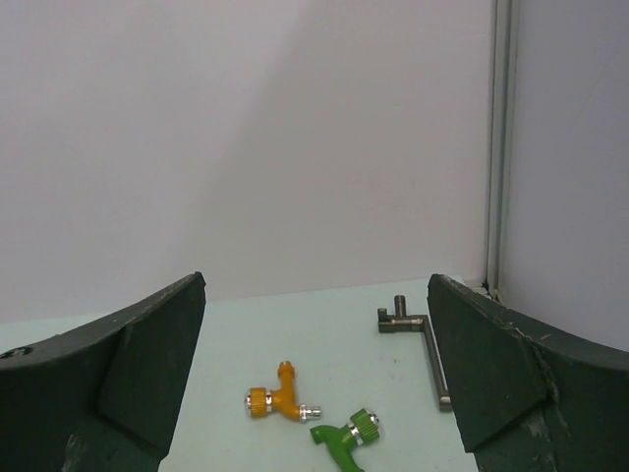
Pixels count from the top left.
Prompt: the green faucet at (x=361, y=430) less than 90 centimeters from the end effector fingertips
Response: Yes.

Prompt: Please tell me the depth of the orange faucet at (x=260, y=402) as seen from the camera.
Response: 52.8 centimeters.

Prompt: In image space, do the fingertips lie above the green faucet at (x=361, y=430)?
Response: Yes.

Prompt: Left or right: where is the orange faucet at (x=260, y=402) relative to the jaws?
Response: Left.

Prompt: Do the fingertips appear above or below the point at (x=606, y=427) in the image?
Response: Above.

